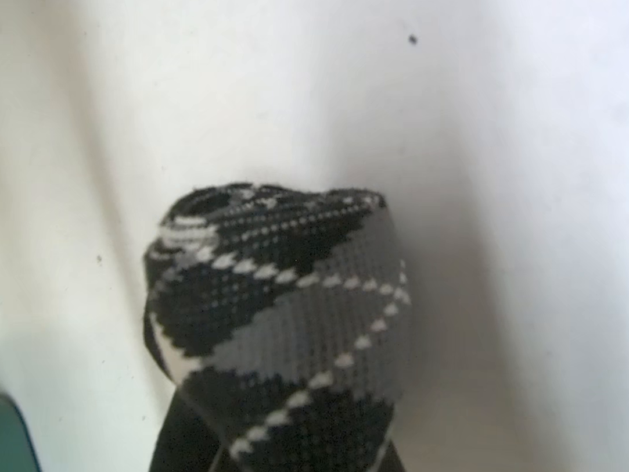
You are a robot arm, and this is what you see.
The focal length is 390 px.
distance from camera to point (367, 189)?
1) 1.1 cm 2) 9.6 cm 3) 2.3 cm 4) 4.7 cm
2
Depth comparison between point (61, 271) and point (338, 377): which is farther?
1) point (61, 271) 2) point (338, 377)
1
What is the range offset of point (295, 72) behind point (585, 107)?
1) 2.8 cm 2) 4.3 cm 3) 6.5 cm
1
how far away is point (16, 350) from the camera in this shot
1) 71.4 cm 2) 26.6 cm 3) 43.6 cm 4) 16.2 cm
2
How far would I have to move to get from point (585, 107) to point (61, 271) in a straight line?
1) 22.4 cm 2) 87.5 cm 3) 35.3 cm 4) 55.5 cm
1
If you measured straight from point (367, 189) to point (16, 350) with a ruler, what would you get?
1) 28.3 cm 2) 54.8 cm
1
